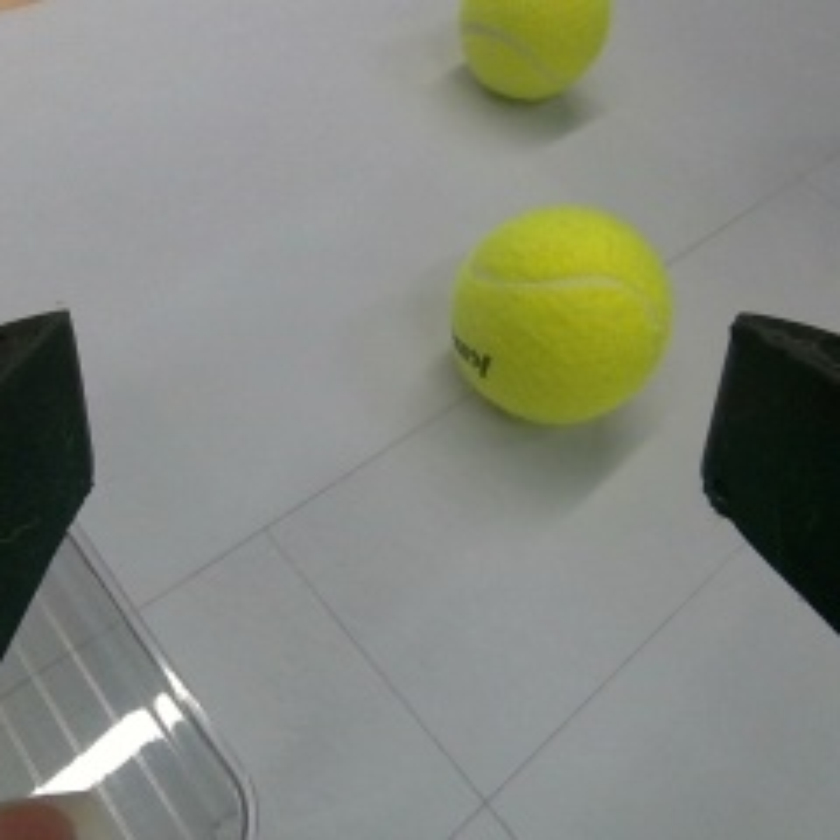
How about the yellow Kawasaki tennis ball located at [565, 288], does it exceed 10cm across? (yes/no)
no
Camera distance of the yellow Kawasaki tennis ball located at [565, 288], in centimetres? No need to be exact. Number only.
21
